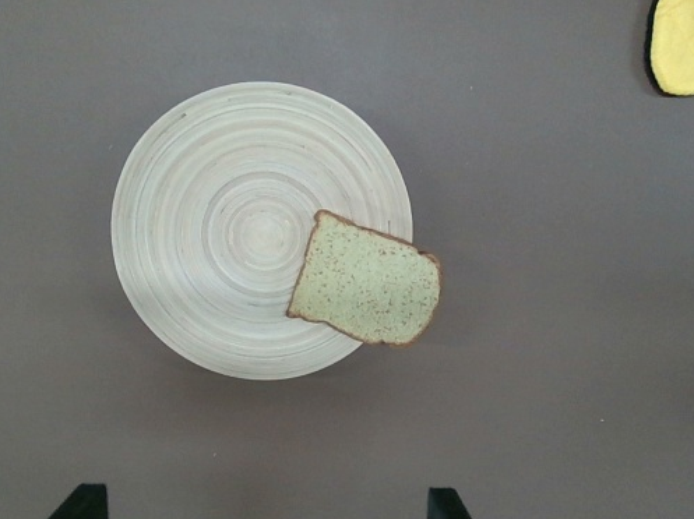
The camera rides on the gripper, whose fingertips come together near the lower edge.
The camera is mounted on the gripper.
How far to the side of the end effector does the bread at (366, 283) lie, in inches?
Right 2.8 in.
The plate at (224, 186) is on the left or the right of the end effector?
Left.
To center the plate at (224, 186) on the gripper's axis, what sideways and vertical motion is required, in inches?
Left 2.9 in, up 5.4 in.
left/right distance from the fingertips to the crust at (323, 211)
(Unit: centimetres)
Right 2.9 cm.
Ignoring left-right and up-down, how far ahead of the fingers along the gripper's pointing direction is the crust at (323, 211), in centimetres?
Approx. 40.4 cm.
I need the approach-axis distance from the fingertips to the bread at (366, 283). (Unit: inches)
Approx. 15.3 in.
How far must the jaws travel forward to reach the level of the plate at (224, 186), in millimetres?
Approx. 408 mm.
